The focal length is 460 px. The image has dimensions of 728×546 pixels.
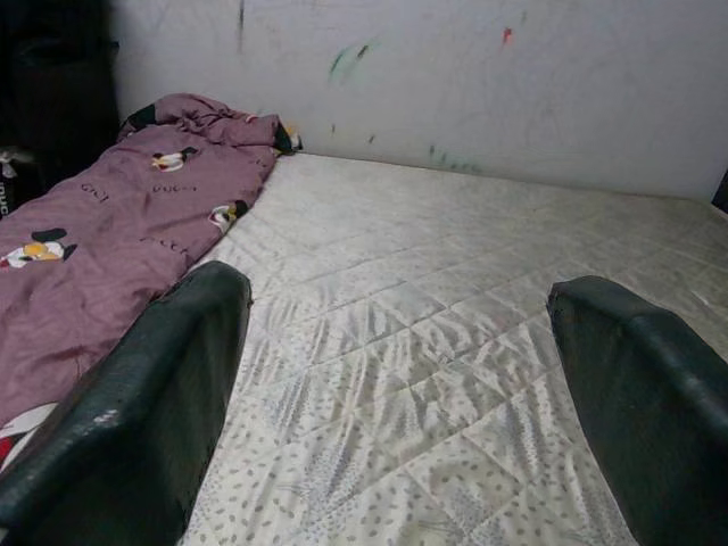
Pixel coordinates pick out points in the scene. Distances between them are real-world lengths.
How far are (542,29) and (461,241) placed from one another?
2.146ft

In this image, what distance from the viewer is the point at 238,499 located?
463mm

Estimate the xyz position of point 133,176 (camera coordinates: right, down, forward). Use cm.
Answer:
(-51.7, -20.9, 105.3)

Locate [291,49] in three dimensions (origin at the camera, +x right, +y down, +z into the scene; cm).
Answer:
(-19.4, -61.3, 129.1)

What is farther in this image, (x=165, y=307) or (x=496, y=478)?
(x=496, y=478)

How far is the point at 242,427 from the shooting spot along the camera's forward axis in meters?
0.539

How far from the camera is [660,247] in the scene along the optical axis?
3.532ft

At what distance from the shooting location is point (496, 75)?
1.268 meters

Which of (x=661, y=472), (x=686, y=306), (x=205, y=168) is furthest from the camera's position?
(x=205, y=168)

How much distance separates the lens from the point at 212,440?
82mm

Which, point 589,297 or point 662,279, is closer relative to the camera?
point 589,297

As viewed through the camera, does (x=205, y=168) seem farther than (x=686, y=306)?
Yes

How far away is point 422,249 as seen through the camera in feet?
3.126

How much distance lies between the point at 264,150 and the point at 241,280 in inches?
48.82

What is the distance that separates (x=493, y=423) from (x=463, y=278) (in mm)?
342

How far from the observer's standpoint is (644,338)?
7.1cm

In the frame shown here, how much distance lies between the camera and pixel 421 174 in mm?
1337

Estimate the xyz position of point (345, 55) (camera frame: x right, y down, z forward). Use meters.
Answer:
(-0.044, -0.594, 1.285)

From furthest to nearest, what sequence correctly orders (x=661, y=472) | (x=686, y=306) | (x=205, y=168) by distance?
(x=205, y=168) → (x=686, y=306) → (x=661, y=472)

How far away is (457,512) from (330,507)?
0.130 metres

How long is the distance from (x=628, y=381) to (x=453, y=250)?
2.954 feet

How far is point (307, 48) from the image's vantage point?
4.218ft

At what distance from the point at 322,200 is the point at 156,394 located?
3.516 feet
